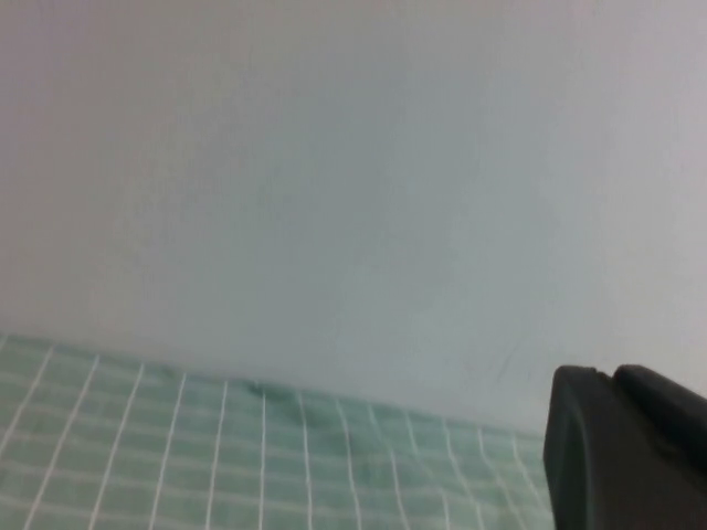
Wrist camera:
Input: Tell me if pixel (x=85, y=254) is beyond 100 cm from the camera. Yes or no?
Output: No
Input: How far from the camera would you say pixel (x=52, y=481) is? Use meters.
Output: Around 0.579 m
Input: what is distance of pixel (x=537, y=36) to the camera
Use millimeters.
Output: Around 618 mm
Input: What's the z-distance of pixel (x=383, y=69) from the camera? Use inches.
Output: Around 24.3 in
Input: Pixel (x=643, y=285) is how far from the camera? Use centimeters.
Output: Around 76.7 cm
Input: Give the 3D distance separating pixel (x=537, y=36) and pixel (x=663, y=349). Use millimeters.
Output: Around 421 mm
